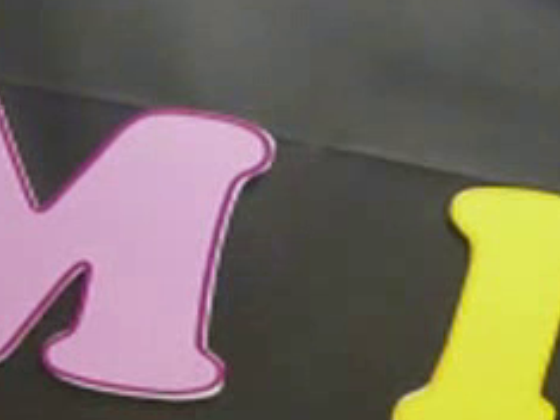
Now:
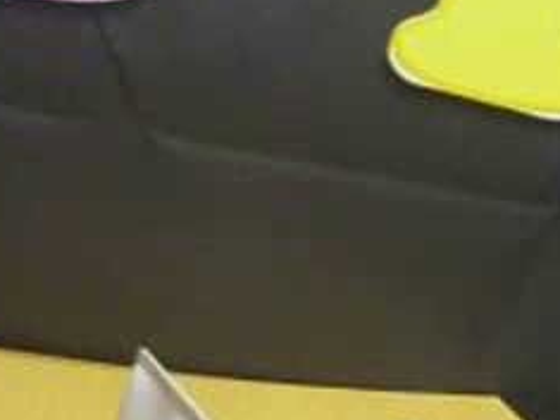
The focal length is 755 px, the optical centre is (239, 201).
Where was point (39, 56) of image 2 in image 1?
out of view
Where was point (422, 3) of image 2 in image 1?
[419, 380]
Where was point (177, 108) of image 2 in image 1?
out of view
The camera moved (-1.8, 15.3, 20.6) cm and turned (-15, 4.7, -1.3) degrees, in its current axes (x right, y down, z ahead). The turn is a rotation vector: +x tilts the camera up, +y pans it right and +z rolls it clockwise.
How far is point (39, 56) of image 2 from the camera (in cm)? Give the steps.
Same point in image 1: out of view, so can't triangulate
Estimated depth ≈ 44.2 cm
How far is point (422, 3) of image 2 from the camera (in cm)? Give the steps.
Same point in image 1: (419, 380)
Lens distortion: too large to triangulate
Estimated depth ≈ 47.0 cm
